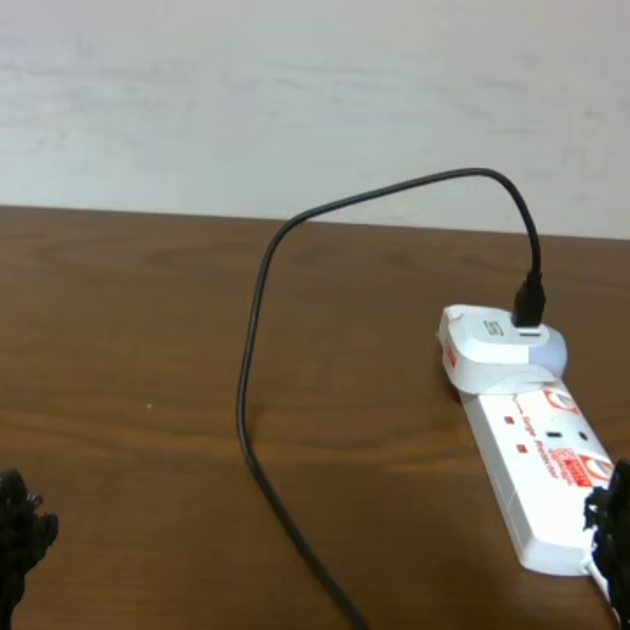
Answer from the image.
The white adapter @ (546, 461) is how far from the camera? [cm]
29.4cm
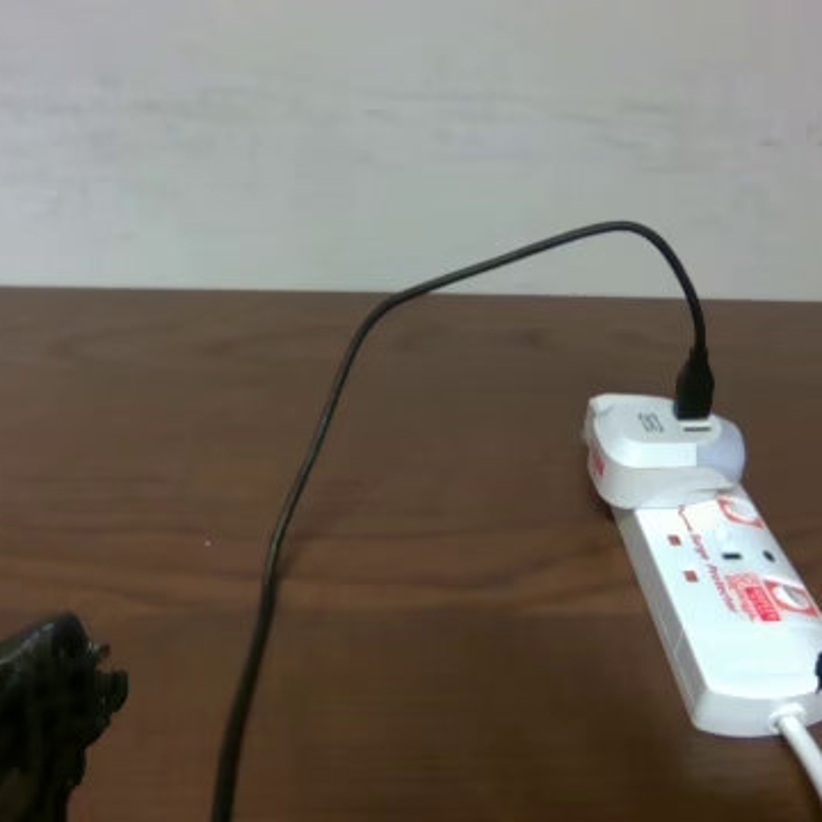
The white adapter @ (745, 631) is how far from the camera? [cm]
28.5cm
